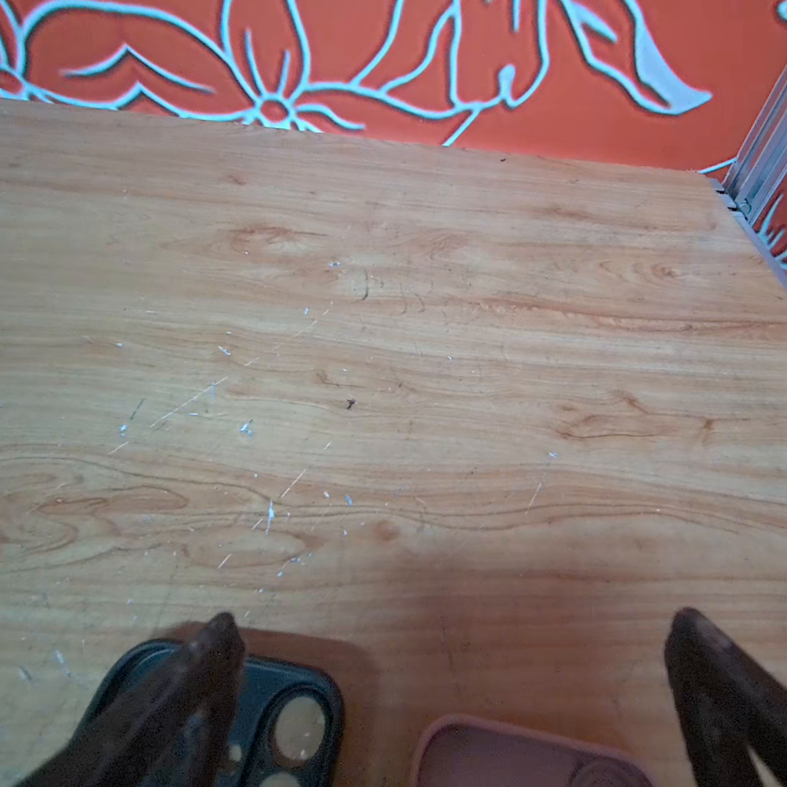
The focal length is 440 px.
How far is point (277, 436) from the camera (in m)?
0.20
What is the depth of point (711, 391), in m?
0.24
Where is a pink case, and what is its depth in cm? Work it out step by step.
Pixel: (522, 756)
Edges: (416, 751), (616, 751)
Apparent size = 616 - 416 = 200 px
Physical size ≈ 6.3 cm
Depth = focal length × physical size / apparent size = 440 × 6.3 / 200 = 13.9 cm
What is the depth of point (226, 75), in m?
0.39
